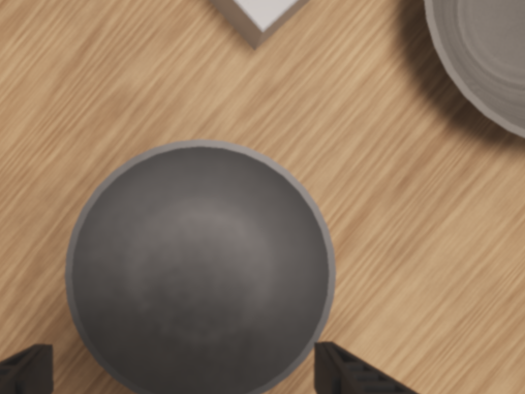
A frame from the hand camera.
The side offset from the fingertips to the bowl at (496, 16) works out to 14 cm right.
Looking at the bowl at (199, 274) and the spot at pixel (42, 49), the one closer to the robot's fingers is the bowl at (199, 274).
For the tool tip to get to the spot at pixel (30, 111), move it 8 cm left, 7 cm up and 11 cm forward.
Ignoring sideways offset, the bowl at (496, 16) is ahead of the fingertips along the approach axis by 10 cm.
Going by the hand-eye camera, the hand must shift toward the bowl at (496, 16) up.
